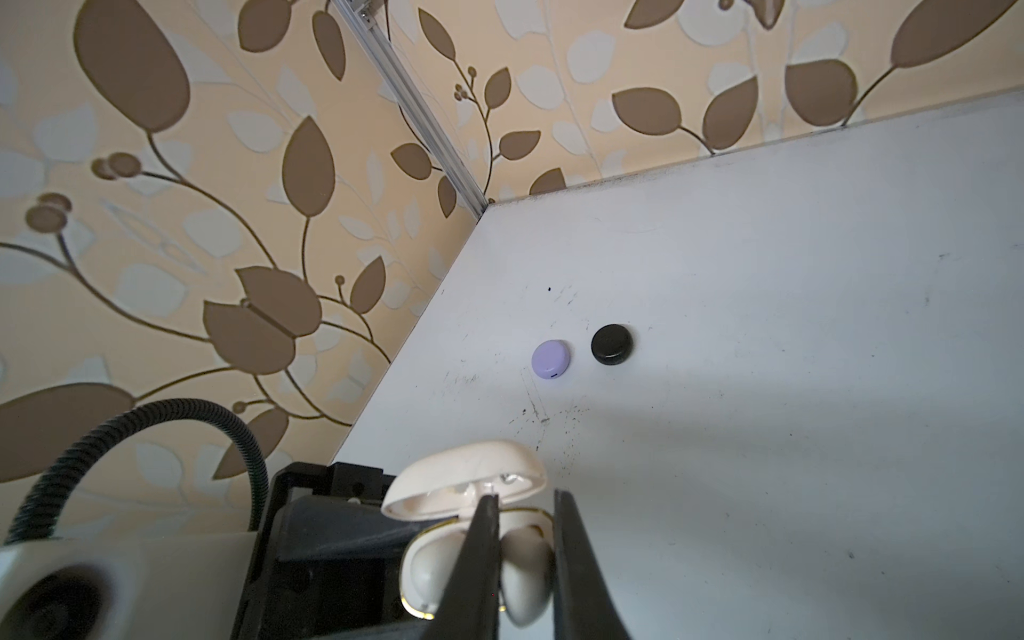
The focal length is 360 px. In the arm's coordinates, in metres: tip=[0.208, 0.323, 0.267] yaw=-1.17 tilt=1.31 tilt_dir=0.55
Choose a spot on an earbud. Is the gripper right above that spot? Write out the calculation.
Earbud: pixel (528, 558)
Spot straight below the gripper: (525, 518)
Gap right in the picture ≈ 0.001 m
Gap up in the picture ≈ -0.009 m
Picture right, in the arm's axes = (cos(yaw), sin(yaw)) = (cos(-1.17), sin(-1.17)) = (0.390, -0.921)
Picture up, in the arm's axes = (-sin(yaw), cos(yaw)) = (0.921, 0.390)
Move = gap right · picture right + gap up · picture up = 0.001 · (0.390, -0.921) + (-0.009) · (0.921, 0.390) = (-0.008, -0.004) m
Target = tip + move = (0.208, 0.323) + (-0.008, -0.004) = (0.200, 0.319) m
Distance to move = √((-0.008)² + (-0.004)²) = 0.009 m
Lined up (within 0.02 m)? 0.009 < 0.02, so yes
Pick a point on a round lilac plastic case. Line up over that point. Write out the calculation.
Round lilac plastic case: pixel (549, 361)
Spot straight below the gripper: (525, 518)
Gap right in the picture ≈ -0.087 m (measured in the arm's xy plane; from this camera angle, the point appears right of the landing spot)
Gap up in the picture ≈ 0.246 m
Picture right, in the arm's axes = (cos(yaw), sin(yaw)) = (cos(-1.17), sin(-1.17)) = (0.390, -0.921)
Picture up, in the arm's axes = (-sin(yaw), cos(yaw)) = (0.921, 0.390)
Move = gap right · picture right + gap up · picture up = -0.087 · (0.390, -0.921) + 0.246 · (0.921, 0.390) = (0.193, 0.176) m
Target = tip + move = (0.208, 0.323) + (0.193, 0.176) = (0.401, 0.499) m
Distance to move = √(0.193² + 0.176²) = 0.261 m
Lined up already (within 0.02 m)? 0.261 ≥ 0.02, so no
